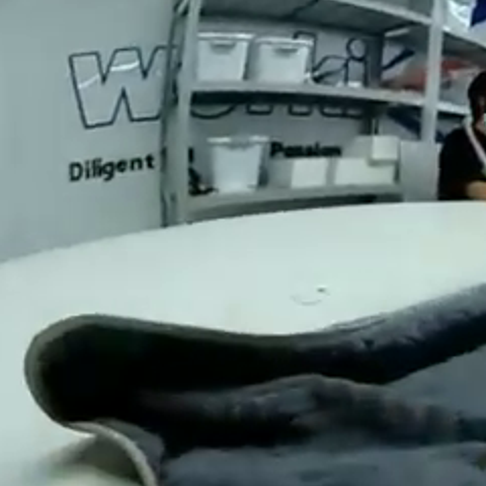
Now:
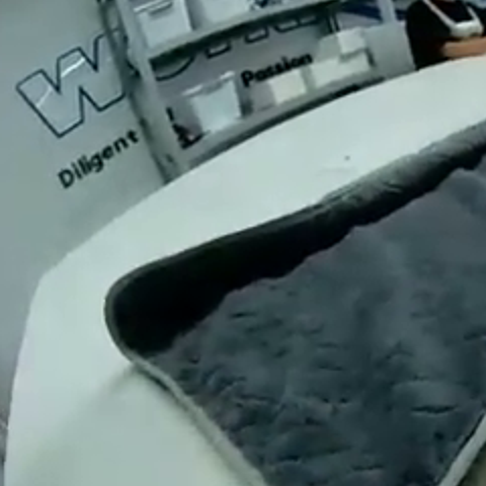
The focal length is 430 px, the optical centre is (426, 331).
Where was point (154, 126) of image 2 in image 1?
[172, 161]
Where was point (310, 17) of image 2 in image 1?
[356, 110]
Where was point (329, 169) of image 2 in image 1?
[298, 293]
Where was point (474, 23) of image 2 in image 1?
out of view
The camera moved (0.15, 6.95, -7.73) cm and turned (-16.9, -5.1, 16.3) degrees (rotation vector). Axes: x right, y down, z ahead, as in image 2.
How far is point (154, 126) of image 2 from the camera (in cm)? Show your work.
Same point in image 1: (172, 161)
Lens distortion: too large to triangulate
Estimated depth ≈ 187.6 cm
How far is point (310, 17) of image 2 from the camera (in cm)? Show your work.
Same point in image 1: (356, 110)
Lens distortion: too large to triangulate
Estimated depth ≈ 234.1 cm
